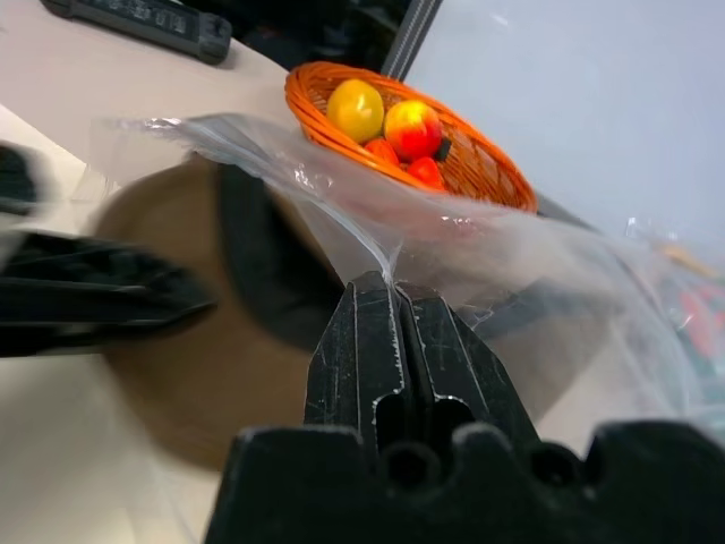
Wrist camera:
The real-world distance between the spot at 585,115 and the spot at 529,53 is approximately 12.7 centimetres.
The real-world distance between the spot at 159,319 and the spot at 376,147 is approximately 35.1 centimetres.
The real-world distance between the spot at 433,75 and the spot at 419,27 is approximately 7.7 centimetres.
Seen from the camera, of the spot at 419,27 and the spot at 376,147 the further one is the spot at 419,27.
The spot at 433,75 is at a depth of 74.9 centimetres.
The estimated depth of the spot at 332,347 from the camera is 7.3 centimetres.
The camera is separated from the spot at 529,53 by 67.7 centimetres.
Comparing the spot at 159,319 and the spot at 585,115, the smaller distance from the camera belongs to the spot at 159,319.
